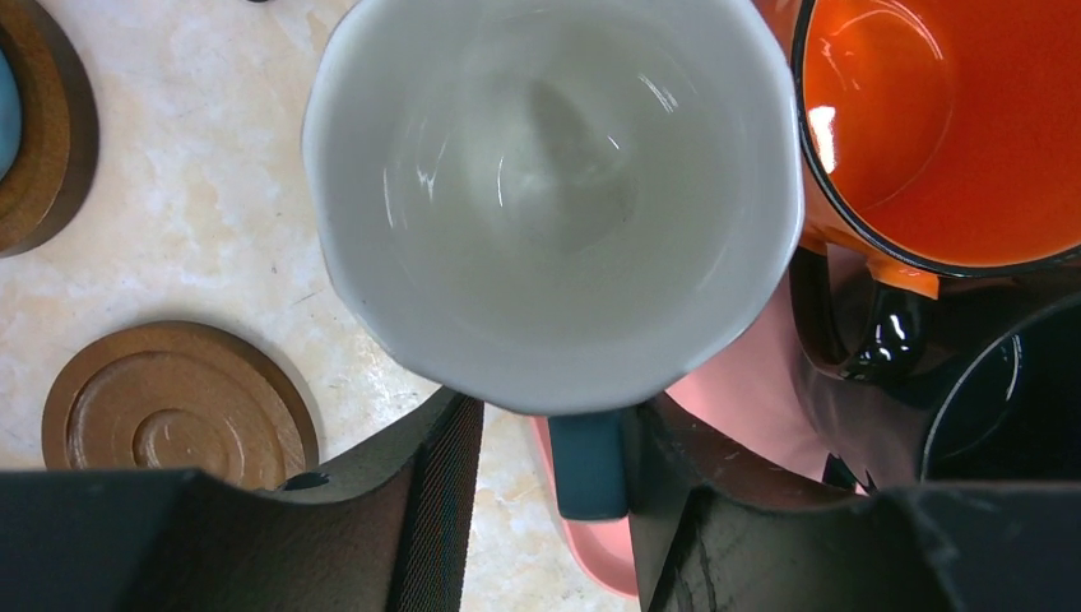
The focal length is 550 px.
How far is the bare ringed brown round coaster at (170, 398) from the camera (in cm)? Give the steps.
Real size ~ 10.2 cm
Edge pixels: (52, 387), (308, 414)
Size in pixels = sqrt((308 - 52)**2 + (414 - 387)**2) = 257 px
Distance = focal length * real size / size in pixels = 550 * 10.2 / 257 = 21.8 cm
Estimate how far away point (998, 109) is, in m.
0.16
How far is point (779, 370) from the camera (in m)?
0.21
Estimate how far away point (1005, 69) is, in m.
0.15
